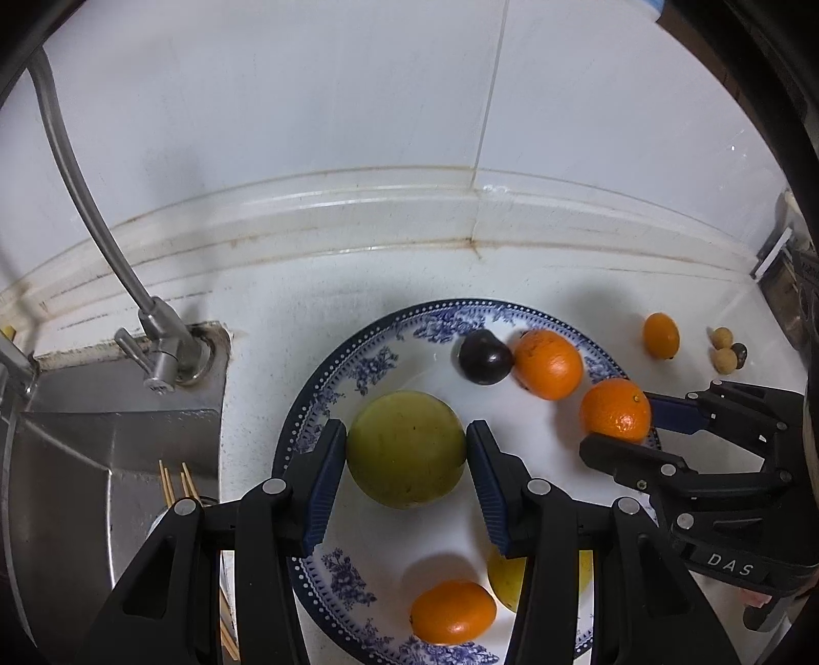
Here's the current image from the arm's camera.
(1) What width must the gripper clear to close on the large green fruit at [405, 442]? A rough figure will do. Spell it out.
Solution: four centimetres
(2) Would you mind estimating how wide the dark fruit at [485, 358] is? A rough figure will do. Spell it out.
Solution: three centimetres
